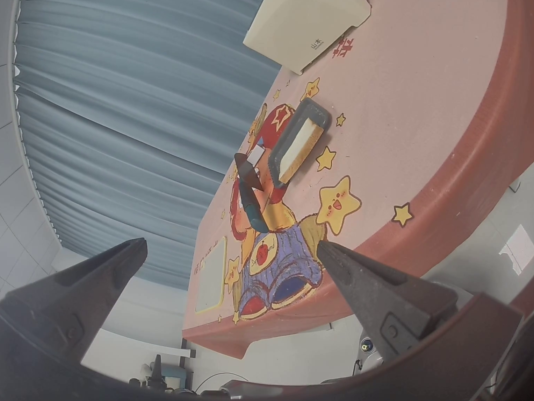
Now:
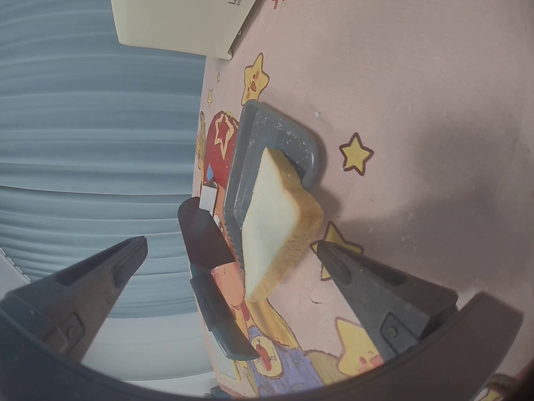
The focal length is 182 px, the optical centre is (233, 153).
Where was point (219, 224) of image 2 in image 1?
[257, 172]
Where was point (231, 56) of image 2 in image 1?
[302, 73]
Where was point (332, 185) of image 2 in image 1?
[330, 132]
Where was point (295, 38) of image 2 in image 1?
[335, 76]
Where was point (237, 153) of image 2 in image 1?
[288, 126]
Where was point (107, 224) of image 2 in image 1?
[139, 172]
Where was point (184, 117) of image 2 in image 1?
[240, 107]
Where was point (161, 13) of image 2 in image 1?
[274, 39]
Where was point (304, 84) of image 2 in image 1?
[332, 96]
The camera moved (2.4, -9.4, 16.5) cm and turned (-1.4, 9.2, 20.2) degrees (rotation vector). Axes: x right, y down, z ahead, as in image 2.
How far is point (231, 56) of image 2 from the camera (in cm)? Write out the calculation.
Same point in image 1: (302, 73)
Lens distortion: too large to triangulate
Estimated depth ≈ 24.3 cm
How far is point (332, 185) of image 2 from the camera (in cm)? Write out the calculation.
Same point in image 1: (330, 132)
Lens distortion: too large to triangulate
Estimated depth ≈ 9.5 cm
